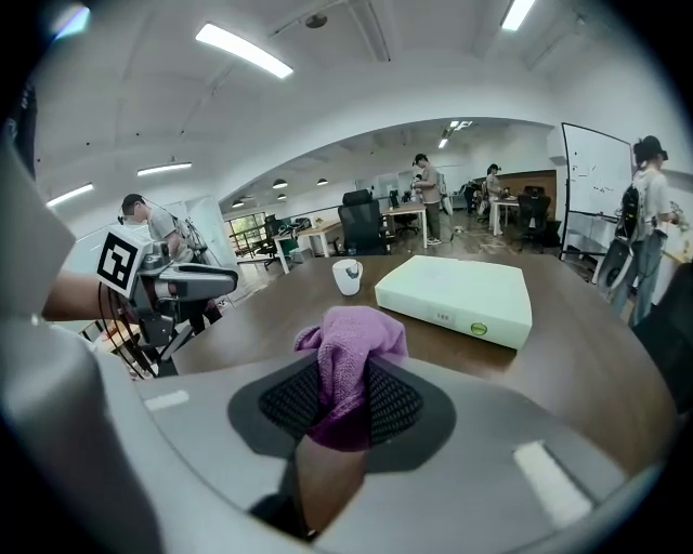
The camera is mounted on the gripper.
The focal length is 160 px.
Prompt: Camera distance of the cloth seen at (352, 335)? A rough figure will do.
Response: Looking through the camera, the cloth seen at (352, 335) is about 0.1m away.

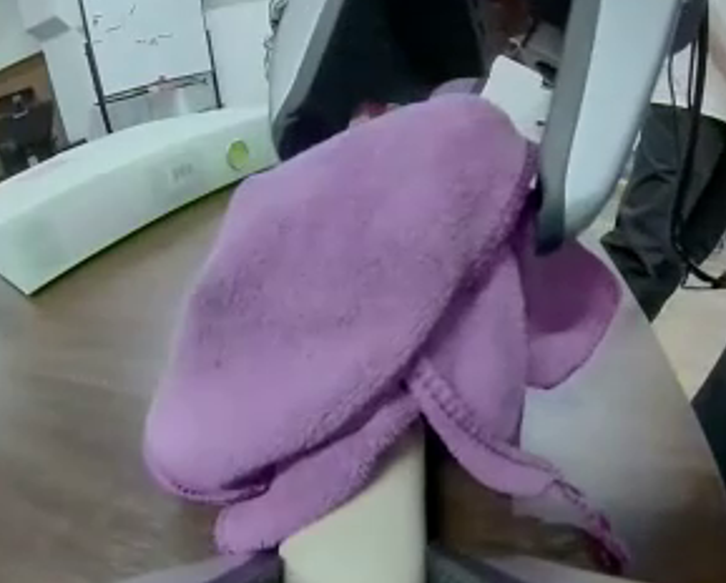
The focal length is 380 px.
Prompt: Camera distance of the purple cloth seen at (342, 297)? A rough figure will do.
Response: Looking through the camera, the purple cloth seen at (342, 297) is about 0.1m away.

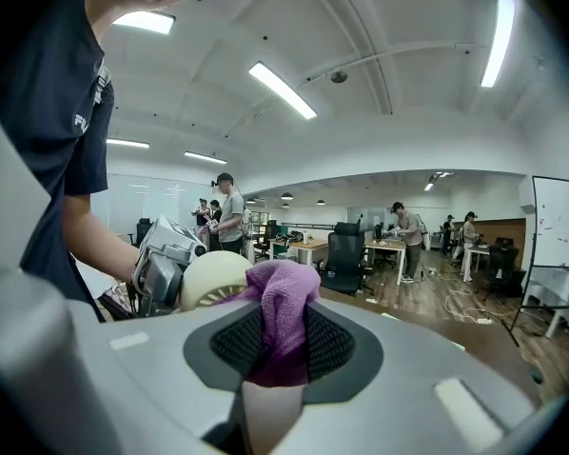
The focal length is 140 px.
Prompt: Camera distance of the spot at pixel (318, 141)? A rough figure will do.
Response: Looking through the camera, the spot at pixel (318, 141) is about 3.1m away.

